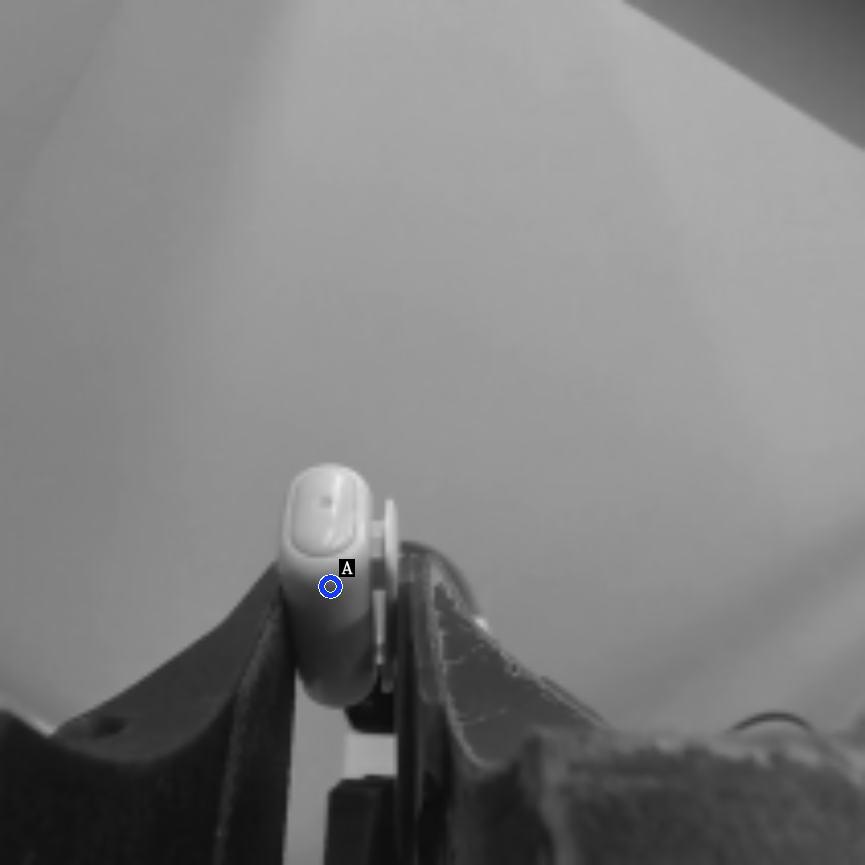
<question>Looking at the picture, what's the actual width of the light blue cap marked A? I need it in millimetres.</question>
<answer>about 18 millimeters</answer>
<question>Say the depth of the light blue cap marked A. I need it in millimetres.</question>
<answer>about 114 millimeters</answer>
